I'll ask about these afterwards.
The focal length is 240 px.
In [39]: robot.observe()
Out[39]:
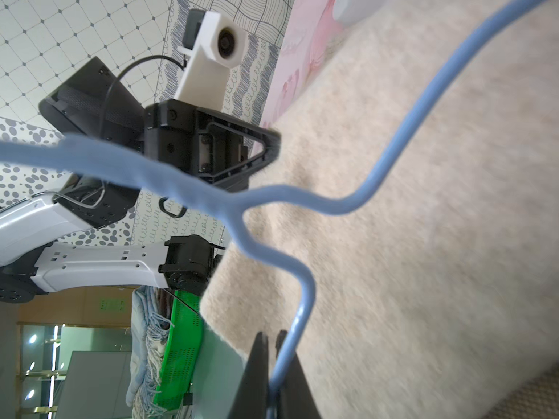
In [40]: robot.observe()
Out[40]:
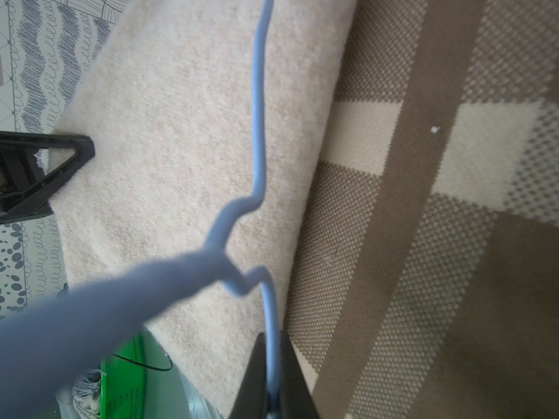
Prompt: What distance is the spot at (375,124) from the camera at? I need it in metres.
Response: 0.116

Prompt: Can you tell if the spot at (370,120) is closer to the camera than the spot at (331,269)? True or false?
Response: true

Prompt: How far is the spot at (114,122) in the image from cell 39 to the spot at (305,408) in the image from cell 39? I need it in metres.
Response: 0.256

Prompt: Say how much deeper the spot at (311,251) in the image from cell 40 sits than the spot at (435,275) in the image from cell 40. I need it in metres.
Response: 0.051

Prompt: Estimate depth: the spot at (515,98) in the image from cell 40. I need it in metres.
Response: 0.079

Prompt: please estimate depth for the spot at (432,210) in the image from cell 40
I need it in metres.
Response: 0.099

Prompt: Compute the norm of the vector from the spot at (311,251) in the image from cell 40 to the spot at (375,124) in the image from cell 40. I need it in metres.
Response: 0.074

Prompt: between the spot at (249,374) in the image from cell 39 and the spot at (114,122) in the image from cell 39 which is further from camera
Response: spot at (114,122) in the image from cell 39

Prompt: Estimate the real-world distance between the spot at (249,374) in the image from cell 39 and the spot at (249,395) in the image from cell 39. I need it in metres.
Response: 0.007

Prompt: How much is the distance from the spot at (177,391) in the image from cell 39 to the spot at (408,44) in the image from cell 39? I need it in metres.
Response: 0.919

